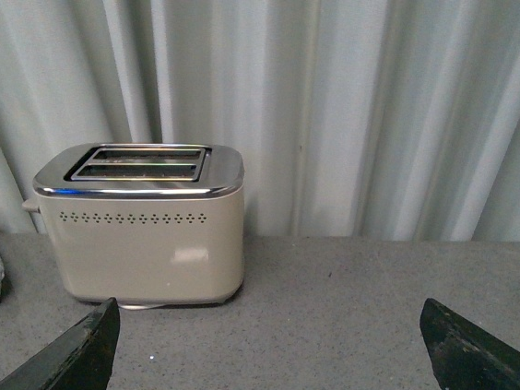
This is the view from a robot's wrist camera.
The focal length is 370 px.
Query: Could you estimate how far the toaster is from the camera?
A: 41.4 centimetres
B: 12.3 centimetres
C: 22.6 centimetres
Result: A
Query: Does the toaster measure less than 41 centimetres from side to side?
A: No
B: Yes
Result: B
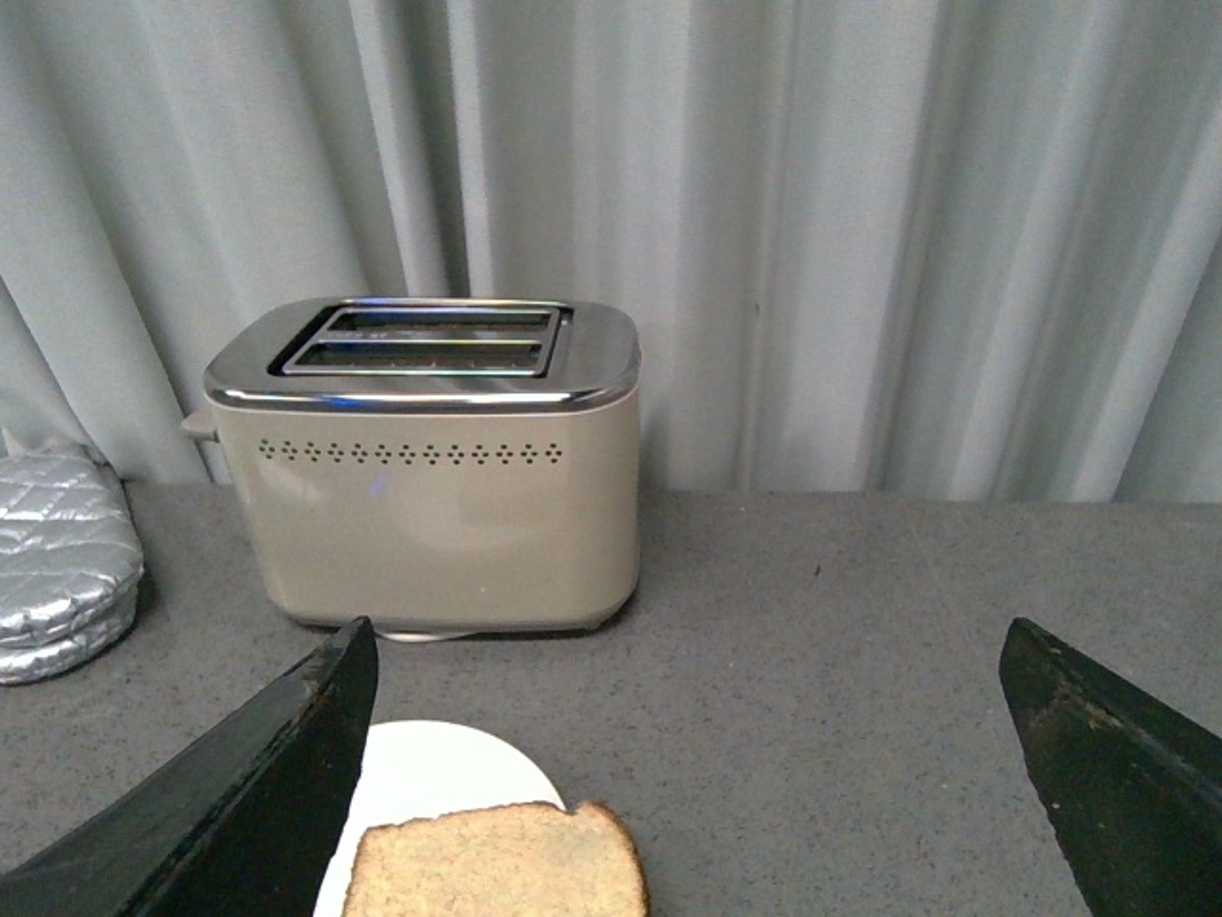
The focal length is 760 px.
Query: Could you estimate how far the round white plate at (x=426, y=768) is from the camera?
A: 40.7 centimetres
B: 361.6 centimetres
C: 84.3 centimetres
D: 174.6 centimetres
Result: A
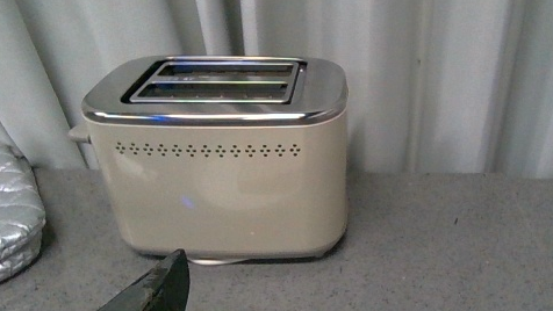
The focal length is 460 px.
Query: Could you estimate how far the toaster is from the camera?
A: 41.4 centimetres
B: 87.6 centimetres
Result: A
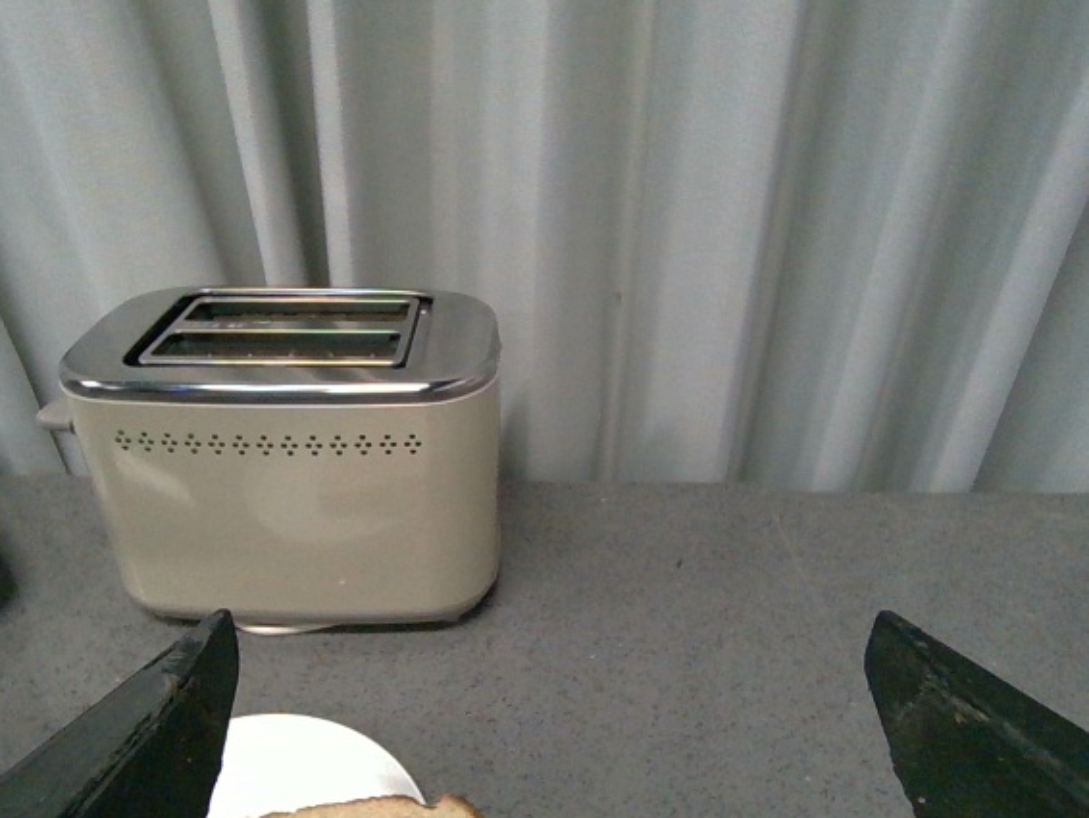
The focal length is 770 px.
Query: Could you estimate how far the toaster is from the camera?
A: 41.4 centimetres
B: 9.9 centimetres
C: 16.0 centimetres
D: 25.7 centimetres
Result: A
